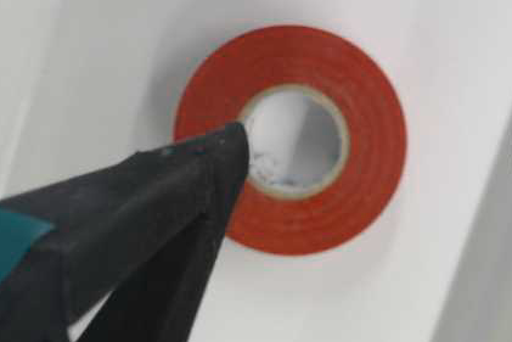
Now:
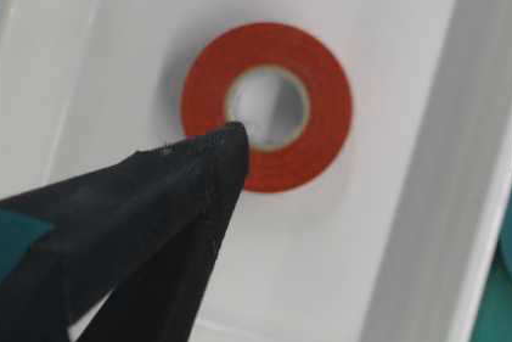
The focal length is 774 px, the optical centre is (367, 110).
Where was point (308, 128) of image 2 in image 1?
[345, 170]
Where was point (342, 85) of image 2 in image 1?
[393, 112]
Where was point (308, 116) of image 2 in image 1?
[346, 154]
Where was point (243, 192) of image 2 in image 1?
[256, 251]
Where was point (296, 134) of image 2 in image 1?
[328, 178]
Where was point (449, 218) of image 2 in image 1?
out of view
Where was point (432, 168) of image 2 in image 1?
[508, 223]
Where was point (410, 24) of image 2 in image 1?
[484, 30]
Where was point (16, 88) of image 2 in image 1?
out of view
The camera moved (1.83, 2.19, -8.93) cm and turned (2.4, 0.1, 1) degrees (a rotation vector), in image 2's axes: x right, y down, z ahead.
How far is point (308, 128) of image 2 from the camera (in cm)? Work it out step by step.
Same point in image 1: (345, 170)
Lens distortion: small
Without the rotation = (345, 170) rotated by (-2.4, -0.1, -1) degrees = (345, 203)
Shift in y = 203 − 128 = 75 px
Pixels from centre = 203 − 110 = 93 px
Depth = (focal length × move down − pixels from centre × move ahead) ÷ shift = (774 × 2.19 − 93 × (-8.93)) ÷ 75 = (1695.06 − (-830.49)) ÷ 75 = 2525.55 ÷ 75 = 33.7 cm
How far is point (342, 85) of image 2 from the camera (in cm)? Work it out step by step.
Same point in image 1: (393, 112)
Lens distortion: small
Without the rotation = (393, 112) rotated by (-2.4, -0.1, -1) degrees = (392, 144)
Shift in y = 144 − 85 = 59 px
Pixels from centre = 144 − 110 = 34 px
Depth = (focal length × move down − pixels from centre × move ahead) ÷ shift = (774 × 2.19 − 34 × (-8.93)) ÷ 59 = (1695.06 − (-303.62)) ÷ 59 = 1998.68 ÷ 59 = 33.9 cm
